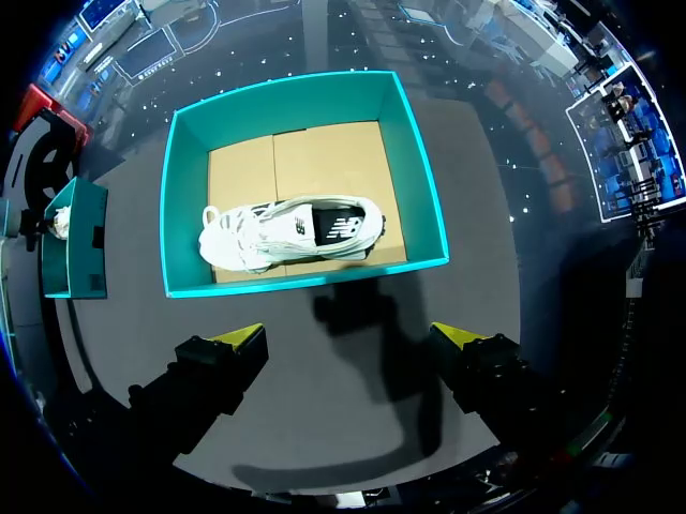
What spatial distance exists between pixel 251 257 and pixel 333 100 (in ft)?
0.945

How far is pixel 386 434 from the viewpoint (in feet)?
1.170

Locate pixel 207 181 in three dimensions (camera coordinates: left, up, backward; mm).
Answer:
(276, 128, -372)

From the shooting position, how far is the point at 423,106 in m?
0.432

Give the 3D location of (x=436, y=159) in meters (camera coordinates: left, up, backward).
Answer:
(-0.183, 0.181, -0.420)

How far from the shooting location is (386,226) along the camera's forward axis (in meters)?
0.392

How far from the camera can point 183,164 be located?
0.942ft

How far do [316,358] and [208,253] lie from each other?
0.835ft

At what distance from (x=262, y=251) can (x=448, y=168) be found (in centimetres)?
38.7

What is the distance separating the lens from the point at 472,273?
403 mm

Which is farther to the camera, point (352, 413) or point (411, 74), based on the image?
point (411, 74)

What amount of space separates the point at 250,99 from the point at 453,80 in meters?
0.528

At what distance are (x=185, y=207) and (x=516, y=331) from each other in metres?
0.715

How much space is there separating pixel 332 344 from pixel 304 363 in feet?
0.210

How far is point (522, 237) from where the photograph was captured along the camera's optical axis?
0.424 m

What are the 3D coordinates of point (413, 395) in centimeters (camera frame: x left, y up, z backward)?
(-13.0, -29.8, -37.1)

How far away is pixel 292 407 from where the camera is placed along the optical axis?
352 millimetres

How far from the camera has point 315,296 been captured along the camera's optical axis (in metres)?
0.377

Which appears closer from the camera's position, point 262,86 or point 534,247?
point 262,86

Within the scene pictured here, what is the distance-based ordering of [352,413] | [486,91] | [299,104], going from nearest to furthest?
[299,104] → [352,413] → [486,91]

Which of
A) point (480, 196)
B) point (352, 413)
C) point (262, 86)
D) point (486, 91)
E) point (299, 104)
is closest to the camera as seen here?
point (262, 86)

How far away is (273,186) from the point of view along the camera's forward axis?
15.06 inches

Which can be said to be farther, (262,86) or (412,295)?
(412,295)
